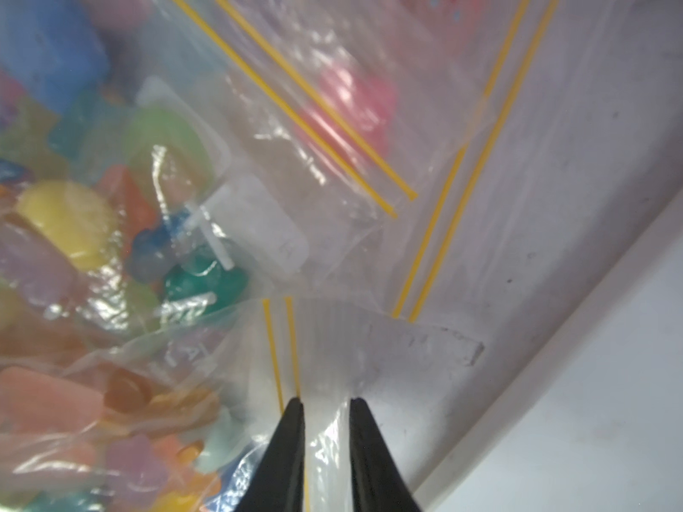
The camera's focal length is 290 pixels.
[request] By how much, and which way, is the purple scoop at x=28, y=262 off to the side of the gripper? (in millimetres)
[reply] left by 71
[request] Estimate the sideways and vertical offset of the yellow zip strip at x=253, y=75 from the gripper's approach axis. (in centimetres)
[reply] left by 1.7 and up by 9.2
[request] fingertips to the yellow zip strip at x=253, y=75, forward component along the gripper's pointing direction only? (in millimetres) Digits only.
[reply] 7
